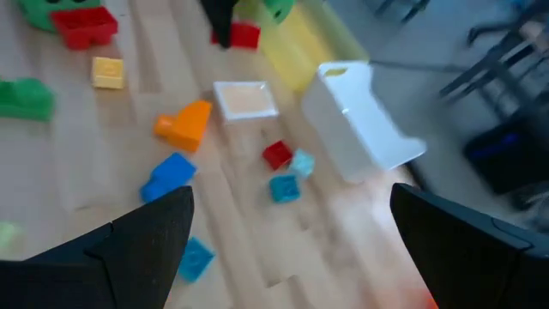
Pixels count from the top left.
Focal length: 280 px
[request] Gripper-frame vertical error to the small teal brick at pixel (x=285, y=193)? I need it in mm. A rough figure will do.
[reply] Down 125 mm
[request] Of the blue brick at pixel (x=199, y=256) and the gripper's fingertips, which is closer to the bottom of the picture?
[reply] The blue brick at pixel (x=199, y=256)
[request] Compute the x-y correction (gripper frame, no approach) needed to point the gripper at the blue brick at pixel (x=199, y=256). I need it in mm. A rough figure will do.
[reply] Left 86 mm / down 142 mm
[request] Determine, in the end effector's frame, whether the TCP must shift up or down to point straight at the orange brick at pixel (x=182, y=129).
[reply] Down
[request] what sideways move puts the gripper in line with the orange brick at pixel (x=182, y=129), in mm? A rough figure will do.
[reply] Left 121 mm
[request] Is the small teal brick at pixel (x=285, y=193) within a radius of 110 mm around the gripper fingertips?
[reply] No
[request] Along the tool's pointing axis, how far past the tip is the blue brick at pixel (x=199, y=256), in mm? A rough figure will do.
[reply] 132 mm
